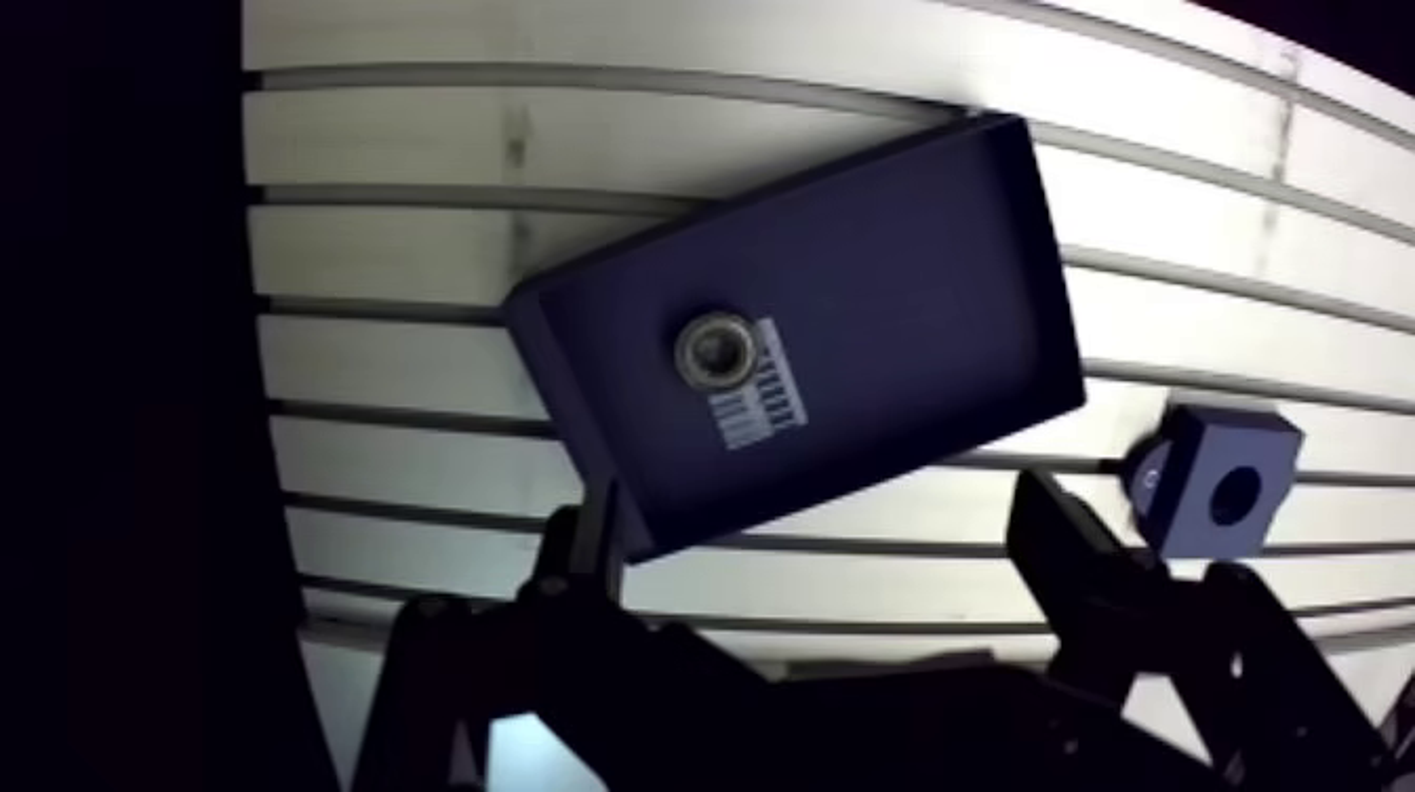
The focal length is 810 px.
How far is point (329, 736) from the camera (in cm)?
41.4
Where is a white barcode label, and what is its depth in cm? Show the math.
Location: (759, 411)
Edge pixels: (707, 399), (788, 370)
Size in the image = √((788 − 707)² + (399 − 370)²) = 86 px
True size ≈ 3.6 cm
Distance from the camera = focal length × true size / size in the image = 810 × 3.6 / 86 = 33.9 cm
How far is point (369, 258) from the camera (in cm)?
31.7
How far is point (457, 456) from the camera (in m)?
0.355
